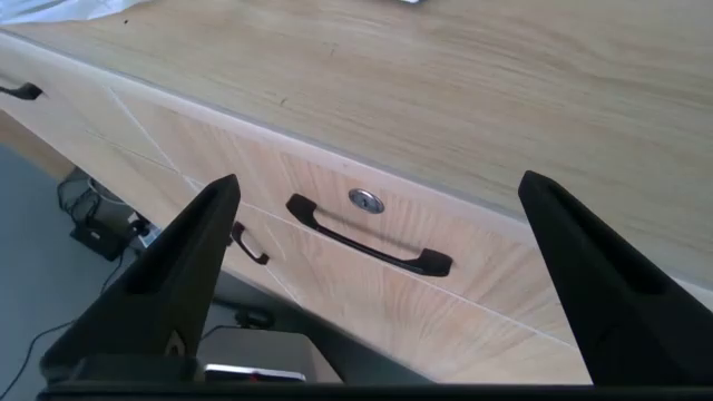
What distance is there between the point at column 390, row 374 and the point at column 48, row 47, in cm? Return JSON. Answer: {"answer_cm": 97.0}
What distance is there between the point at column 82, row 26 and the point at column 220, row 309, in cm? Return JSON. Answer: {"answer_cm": 89.8}
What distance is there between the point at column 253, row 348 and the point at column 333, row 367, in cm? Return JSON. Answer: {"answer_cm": 25.2}
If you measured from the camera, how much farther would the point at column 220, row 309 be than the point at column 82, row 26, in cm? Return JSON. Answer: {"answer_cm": 75.4}
